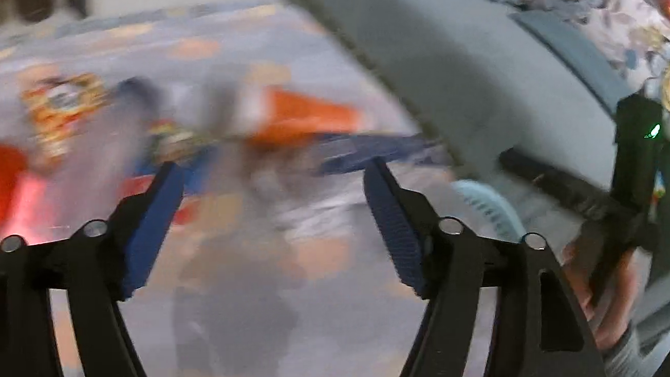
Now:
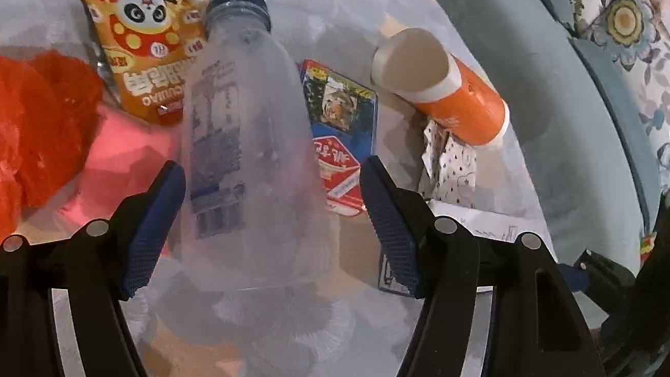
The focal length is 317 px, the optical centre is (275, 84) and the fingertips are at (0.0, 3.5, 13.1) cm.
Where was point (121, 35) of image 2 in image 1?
[46, 118]
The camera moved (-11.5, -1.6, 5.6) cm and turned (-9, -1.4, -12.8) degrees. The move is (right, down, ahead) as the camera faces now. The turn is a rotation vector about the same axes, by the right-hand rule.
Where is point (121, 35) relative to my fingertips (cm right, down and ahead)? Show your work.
Same point in image 1: (46, 118)
Lens distortion: too large to triangulate
Depth ≈ 17.2 cm
Right of the camera ≈ -9.2 cm
Down from the camera ≈ -3.0 cm
Offset = (right, down, depth) - fingertips = (-9.2, -3.0, 17.2) - (0.0, 3.5, 13.1) = (-9.2, -6.5, 4.1) cm
Would closing now pinch that exact spot? no
